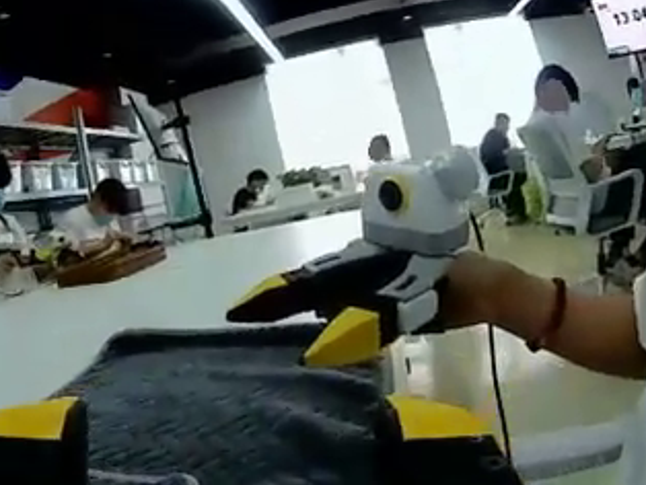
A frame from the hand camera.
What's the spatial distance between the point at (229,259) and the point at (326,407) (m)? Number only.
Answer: 0.93
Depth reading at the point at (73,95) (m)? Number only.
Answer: 4.09
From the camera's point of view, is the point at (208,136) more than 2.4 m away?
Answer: Yes.
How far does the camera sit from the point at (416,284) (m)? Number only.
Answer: 0.28
